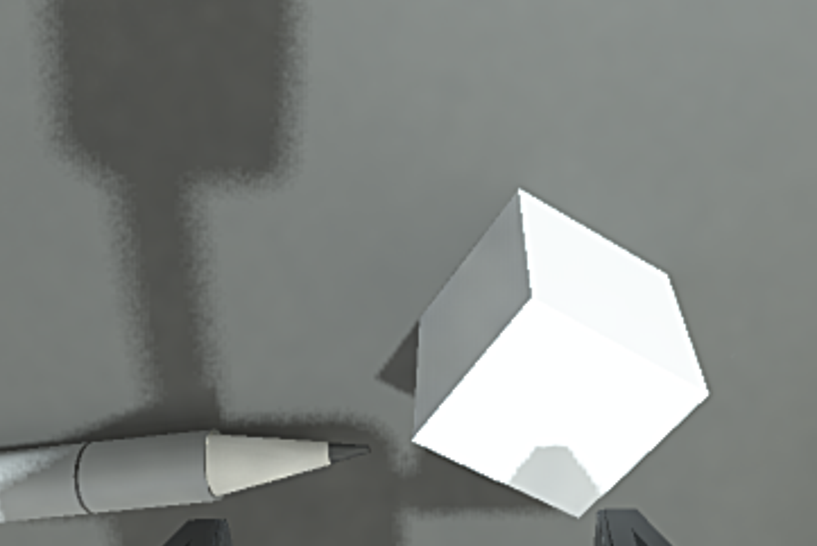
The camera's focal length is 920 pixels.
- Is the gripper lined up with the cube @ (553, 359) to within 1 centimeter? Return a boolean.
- false
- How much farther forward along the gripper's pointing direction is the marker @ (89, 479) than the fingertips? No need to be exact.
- 5 centimeters
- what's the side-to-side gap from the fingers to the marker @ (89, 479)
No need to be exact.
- 8 centimeters left
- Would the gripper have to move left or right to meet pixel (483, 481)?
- right
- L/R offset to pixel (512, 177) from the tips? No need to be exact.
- 2 centimeters right
